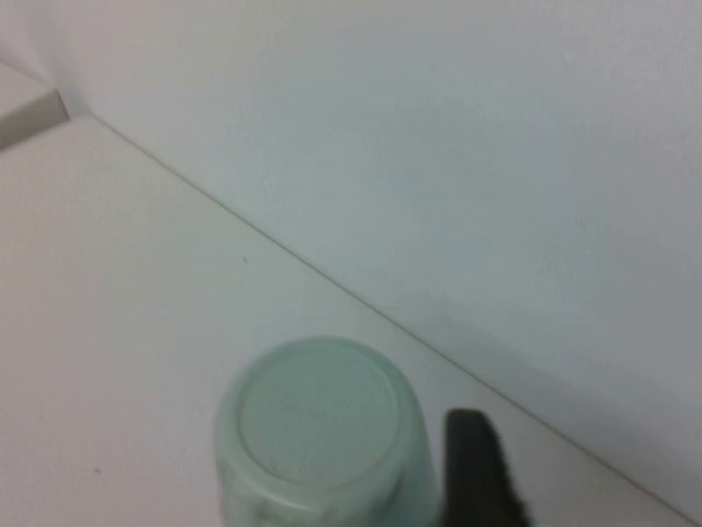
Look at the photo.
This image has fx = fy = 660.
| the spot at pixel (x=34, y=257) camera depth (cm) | 46.6 |
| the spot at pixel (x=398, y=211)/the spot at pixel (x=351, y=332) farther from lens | spot at pixel (x=351, y=332) |
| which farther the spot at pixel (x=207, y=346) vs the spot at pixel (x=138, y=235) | spot at pixel (x=138, y=235) |
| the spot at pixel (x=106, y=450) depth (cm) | 35.0 |
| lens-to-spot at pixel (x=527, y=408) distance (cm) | 37.1 |
